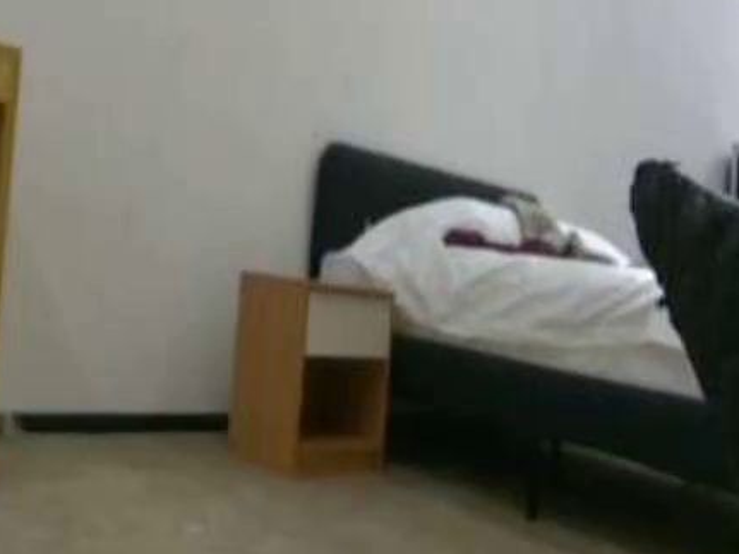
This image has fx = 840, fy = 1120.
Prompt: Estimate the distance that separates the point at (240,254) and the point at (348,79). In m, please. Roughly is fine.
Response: 0.7

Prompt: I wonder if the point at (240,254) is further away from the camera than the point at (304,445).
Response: yes

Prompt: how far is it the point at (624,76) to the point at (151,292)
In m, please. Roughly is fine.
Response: 2.7

